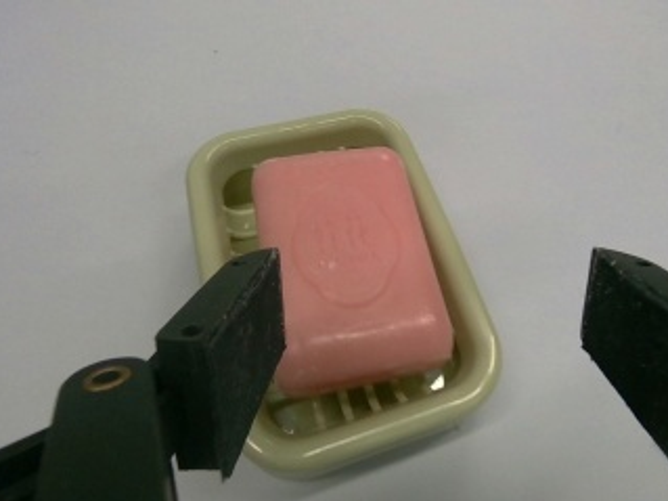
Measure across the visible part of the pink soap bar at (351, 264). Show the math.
Actual size ≈ 7.8 cm
Edge pixels: (336, 151), (368, 382)
Size in the image = sqrt((368 - 336)^2 + (382 - 151)^2) = 233 px
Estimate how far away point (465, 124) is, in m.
0.23
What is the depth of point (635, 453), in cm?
15.9
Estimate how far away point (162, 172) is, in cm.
19.9
